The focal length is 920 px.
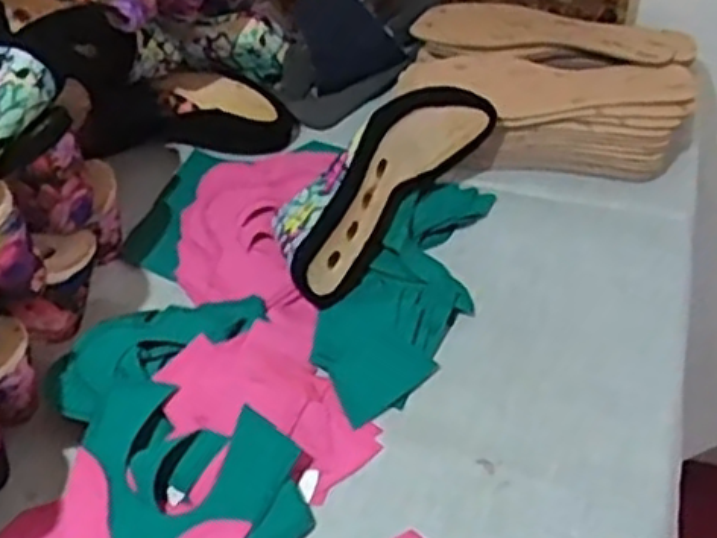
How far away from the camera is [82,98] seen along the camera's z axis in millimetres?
742

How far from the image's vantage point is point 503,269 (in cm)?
76.9

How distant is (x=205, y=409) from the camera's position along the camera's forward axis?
0.660 metres

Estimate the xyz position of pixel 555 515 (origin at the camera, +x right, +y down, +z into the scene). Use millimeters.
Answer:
(131, 166, 622)

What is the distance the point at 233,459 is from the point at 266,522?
4.8 cm

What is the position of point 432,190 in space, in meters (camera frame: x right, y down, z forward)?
(0.064, -0.070, 0.824)

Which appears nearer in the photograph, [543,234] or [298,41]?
[543,234]

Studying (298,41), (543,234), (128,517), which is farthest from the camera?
(298,41)

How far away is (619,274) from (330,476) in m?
0.295

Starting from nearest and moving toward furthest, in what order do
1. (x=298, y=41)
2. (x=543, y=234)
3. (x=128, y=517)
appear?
1. (x=128, y=517)
2. (x=543, y=234)
3. (x=298, y=41)

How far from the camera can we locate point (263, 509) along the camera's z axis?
2.050ft

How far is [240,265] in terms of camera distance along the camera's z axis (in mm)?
786

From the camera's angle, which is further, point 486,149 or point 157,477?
point 486,149

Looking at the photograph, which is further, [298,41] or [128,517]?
[298,41]

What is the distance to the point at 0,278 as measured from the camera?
634 mm

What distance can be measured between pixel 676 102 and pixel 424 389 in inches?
13.98

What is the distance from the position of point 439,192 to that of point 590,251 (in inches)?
5.50

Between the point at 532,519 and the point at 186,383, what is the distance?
26.2 centimetres

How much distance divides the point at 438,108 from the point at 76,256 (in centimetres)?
31.7

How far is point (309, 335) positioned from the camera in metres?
0.729

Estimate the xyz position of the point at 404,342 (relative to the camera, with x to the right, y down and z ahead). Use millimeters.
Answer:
(35, 57, 715)

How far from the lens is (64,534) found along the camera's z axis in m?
0.632

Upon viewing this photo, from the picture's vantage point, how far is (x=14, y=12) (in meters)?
0.845
